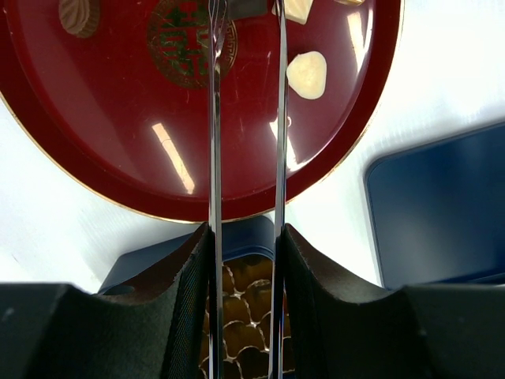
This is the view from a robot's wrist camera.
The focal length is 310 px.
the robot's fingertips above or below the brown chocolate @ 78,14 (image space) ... below
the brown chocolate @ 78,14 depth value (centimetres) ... 21.8
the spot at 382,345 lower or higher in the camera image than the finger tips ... lower
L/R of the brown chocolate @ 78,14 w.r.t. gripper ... left
